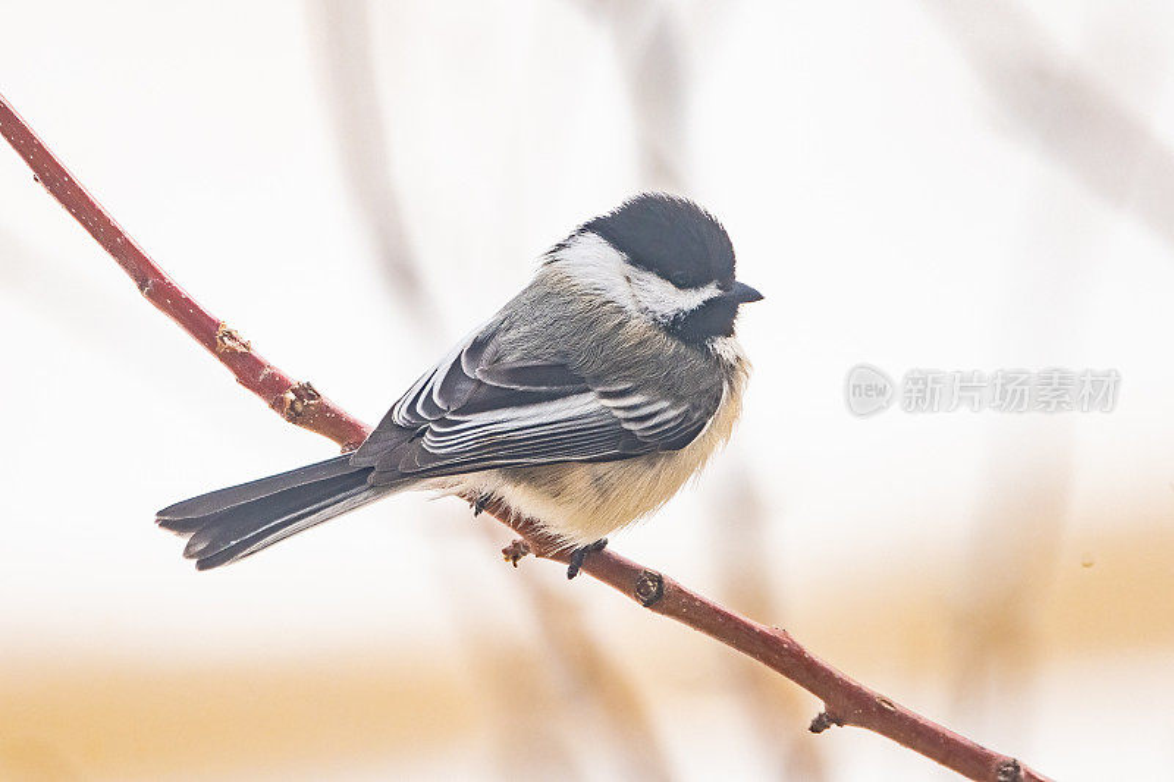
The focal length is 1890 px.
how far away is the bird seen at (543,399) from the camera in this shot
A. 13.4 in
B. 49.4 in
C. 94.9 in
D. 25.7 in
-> A
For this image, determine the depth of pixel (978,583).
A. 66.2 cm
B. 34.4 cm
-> B
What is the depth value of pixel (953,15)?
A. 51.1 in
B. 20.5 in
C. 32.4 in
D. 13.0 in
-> D
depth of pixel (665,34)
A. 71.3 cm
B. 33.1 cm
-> B
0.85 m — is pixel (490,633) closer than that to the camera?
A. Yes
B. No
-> A
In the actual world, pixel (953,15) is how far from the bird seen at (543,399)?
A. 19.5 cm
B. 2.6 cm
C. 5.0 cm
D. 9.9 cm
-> D
